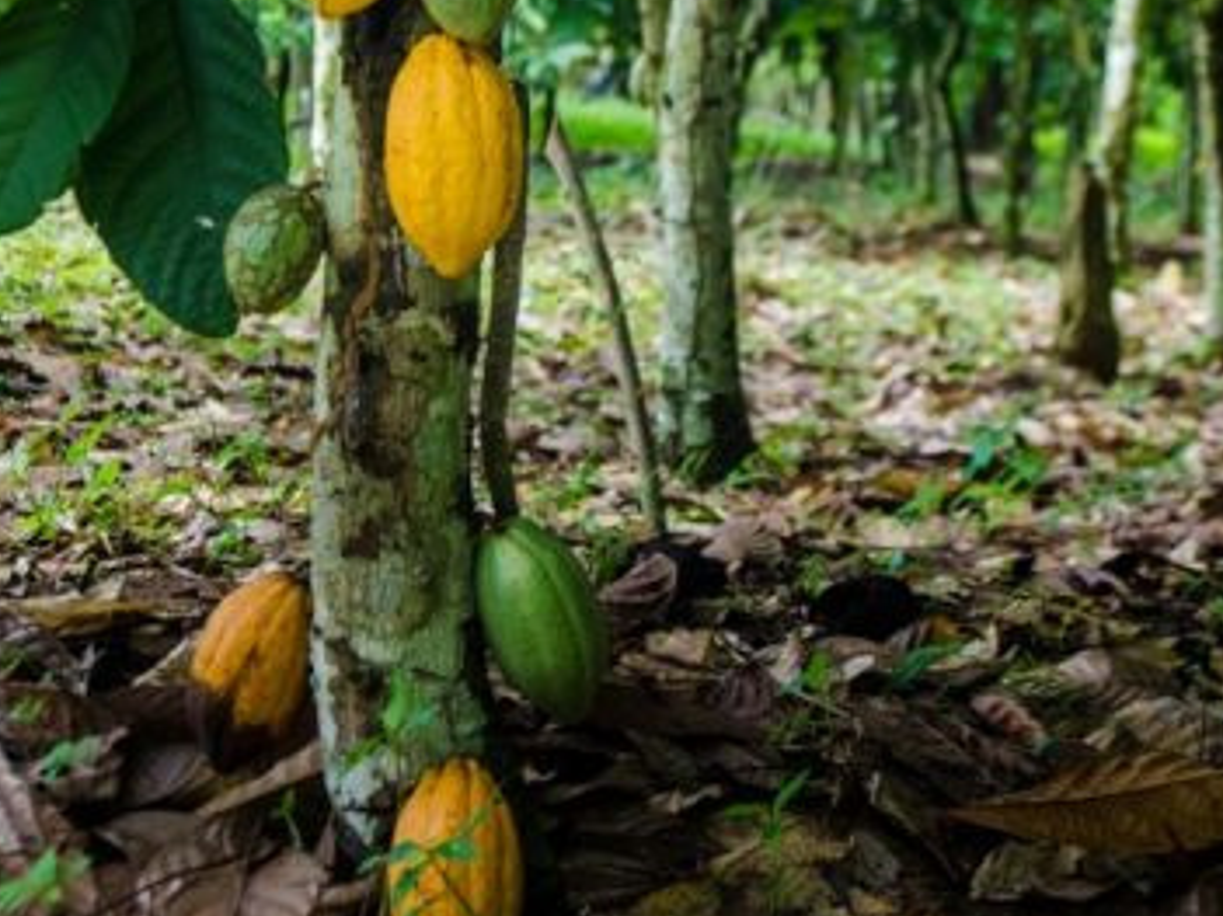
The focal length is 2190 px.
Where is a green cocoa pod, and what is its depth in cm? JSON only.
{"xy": [541, 618], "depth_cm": 151.1}
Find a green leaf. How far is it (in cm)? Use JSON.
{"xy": [182, 137], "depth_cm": 149.8}
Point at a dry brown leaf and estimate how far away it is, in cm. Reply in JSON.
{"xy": [1158, 799], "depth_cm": 179.0}
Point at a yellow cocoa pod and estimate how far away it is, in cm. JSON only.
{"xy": [454, 879], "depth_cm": 142.3}
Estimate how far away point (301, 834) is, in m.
1.581
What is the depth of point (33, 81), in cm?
144.1
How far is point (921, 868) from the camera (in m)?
1.765
